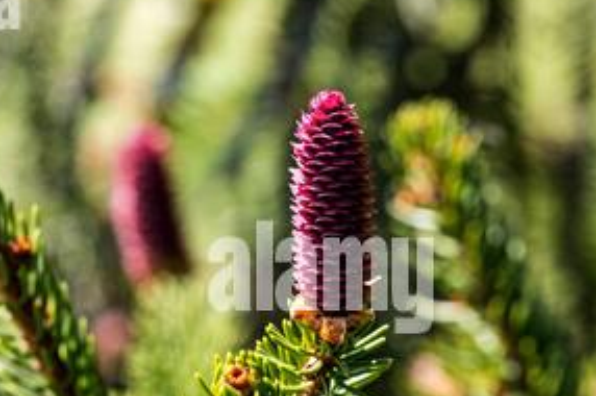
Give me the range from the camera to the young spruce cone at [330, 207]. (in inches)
~12.6 inches
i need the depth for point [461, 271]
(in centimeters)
~46.3 centimeters
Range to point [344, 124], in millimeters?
~326 millimeters
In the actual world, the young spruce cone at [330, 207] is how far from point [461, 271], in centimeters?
~14.7 centimeters
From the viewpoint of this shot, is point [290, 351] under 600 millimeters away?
yes
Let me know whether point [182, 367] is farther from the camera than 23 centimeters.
yes
